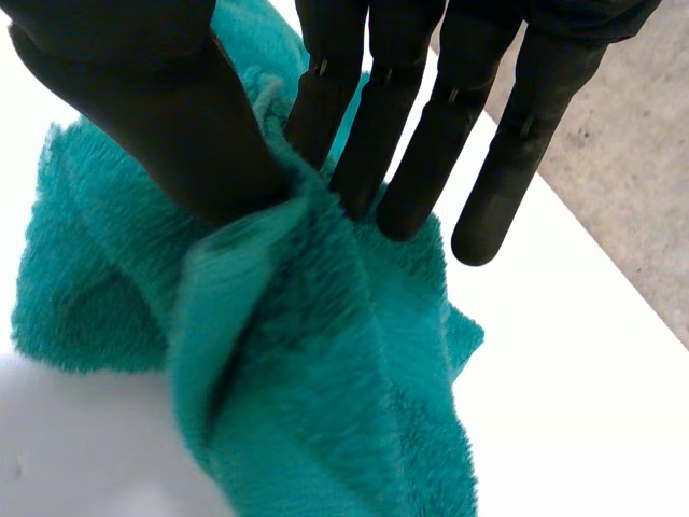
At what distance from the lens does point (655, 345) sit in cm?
48.1

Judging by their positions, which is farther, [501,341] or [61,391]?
[501,341]

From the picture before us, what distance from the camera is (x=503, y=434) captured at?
0.247 meters

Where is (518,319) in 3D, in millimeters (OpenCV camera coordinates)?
(137, 50, 327)

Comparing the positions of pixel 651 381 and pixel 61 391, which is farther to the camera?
pixel 651 381

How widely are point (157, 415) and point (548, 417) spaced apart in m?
0.245

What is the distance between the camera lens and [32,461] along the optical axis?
5.19 inches

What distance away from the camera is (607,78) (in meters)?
0.534

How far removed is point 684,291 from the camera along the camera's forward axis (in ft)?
1.797

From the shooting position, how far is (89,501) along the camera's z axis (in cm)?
13.4

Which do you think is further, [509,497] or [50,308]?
[509,497]

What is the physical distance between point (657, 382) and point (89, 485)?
48.9 centimetres

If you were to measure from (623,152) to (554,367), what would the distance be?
37.7 centimetres

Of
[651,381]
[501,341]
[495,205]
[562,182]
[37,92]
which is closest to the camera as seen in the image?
[495,205]

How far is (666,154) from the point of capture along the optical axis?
0.519 m

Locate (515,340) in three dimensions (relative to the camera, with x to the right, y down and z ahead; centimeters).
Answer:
(12.6, 6.2, 30.6)

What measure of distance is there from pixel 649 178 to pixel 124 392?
0.626 metres

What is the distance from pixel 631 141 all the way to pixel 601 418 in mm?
390

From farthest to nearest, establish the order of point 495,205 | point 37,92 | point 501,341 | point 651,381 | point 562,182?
point 562,182
point 651,381
point 501,341
point 37,92
point 495,205

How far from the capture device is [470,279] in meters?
0.317

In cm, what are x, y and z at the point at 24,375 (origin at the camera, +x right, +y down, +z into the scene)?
(-10.6, 4.0, 14.1)

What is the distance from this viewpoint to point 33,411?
137 millimetres

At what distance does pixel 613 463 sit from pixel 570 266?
0.725 ft
